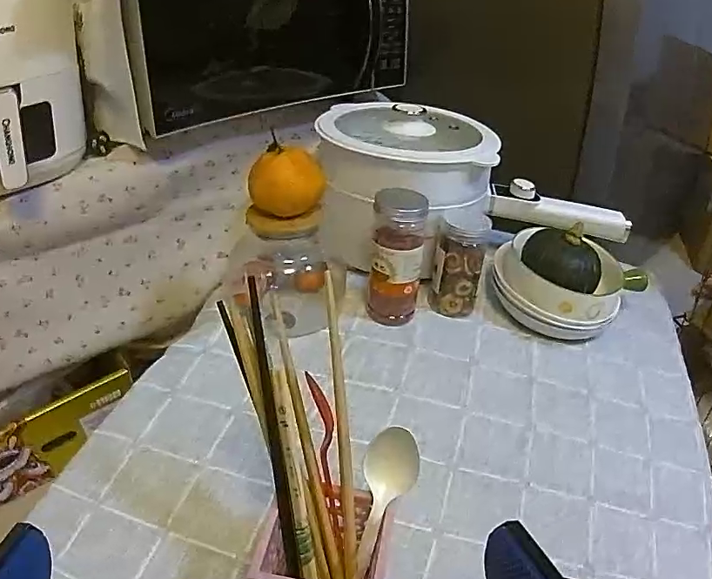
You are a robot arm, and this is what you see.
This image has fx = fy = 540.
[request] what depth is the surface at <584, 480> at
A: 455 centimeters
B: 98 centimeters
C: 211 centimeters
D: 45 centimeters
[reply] D: 45 centimeters
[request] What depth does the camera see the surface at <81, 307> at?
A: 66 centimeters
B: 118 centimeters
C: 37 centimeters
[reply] A: 66 centimeters
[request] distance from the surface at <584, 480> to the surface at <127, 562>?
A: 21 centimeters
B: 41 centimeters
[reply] B: 41 centimeters
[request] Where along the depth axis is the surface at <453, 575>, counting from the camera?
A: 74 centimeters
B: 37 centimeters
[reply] B: 37 centimeters
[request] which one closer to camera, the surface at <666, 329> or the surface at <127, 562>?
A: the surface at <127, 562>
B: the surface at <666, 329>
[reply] A: the surface at <127, 562>
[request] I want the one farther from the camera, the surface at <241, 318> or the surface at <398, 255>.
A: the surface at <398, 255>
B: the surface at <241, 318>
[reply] A: the surface at <398, 255>
